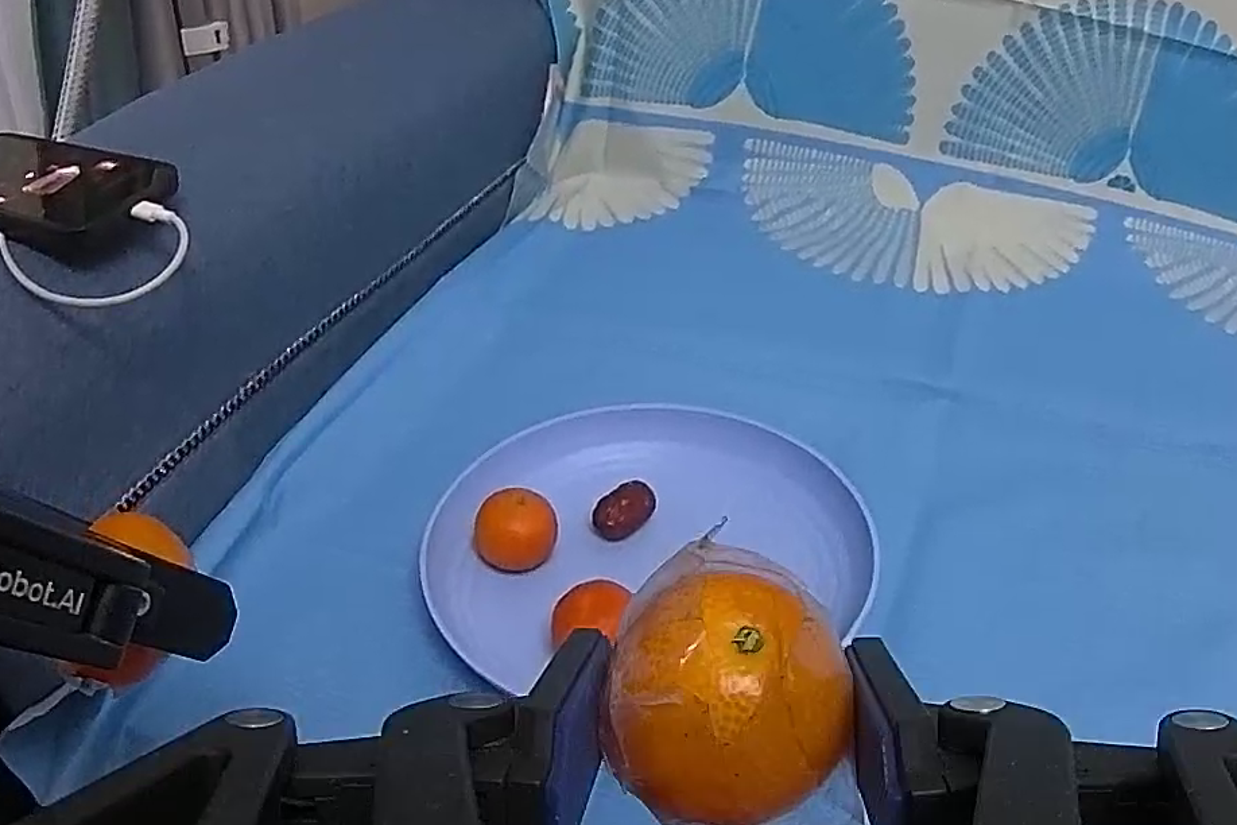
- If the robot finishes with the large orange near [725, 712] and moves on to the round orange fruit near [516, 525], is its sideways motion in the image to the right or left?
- left
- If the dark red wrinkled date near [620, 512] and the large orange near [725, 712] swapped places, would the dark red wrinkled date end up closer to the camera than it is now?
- yes
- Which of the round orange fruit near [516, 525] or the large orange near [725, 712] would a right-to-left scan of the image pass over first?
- the large orange
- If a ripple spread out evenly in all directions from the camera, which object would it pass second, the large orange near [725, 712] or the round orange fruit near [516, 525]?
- the round orange fruit
